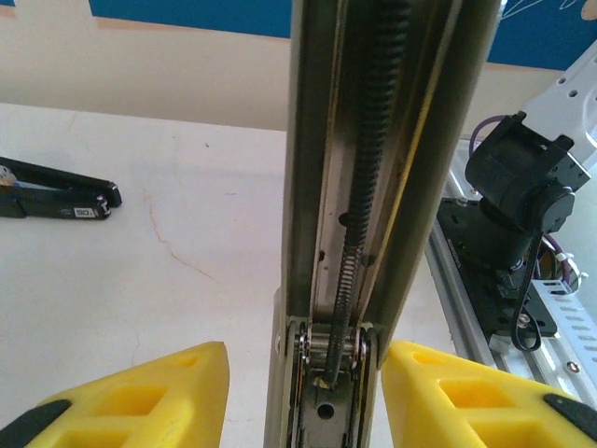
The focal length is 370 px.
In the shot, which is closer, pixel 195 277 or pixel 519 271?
pixel 195 277

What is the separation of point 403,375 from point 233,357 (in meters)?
0.24

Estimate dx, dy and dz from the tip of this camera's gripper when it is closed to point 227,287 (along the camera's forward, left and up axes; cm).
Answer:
(25.1, 6.9, -2.6)

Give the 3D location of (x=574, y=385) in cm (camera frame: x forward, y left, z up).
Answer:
(30.1, -22.8, -13.4)

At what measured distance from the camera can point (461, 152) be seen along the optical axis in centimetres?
59.0

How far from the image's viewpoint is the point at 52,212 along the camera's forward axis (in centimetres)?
38.3

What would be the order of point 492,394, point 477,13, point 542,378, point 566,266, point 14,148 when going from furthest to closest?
point 14,148 > point 566,266 > point 542,378 > point 492,394 > point 477,13

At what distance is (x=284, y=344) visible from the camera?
87 millimetres

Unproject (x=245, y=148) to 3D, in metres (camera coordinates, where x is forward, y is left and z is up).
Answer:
(0.538, 0.078, 0.109)

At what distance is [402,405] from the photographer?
3.01 inches

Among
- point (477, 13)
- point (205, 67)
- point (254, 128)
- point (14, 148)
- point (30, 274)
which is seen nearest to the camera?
point (477, 13)

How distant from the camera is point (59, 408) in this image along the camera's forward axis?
62mm

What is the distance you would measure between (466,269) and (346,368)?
337 mm

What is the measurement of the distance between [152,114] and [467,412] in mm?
680

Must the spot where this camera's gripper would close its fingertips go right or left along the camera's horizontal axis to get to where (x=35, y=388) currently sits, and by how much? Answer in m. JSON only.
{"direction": "left", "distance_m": 0.190}

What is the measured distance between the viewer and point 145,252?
0.37 meters

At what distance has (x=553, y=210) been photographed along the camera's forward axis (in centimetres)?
30.6

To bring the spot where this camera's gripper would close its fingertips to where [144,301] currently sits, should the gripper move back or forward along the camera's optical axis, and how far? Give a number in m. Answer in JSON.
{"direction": "forward", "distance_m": 0.230}

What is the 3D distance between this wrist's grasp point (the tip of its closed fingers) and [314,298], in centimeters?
2.3

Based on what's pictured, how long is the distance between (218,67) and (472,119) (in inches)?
17.15

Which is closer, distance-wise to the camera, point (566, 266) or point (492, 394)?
point (492, 394)

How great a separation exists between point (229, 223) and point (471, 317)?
264 mm

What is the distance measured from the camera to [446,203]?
47.3 cm

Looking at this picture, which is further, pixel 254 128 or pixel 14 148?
pixel 254 128

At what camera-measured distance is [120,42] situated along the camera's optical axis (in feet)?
1.85

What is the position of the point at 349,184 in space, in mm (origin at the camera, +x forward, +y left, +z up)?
(65, -9, 7)

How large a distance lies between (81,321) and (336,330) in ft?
0.98
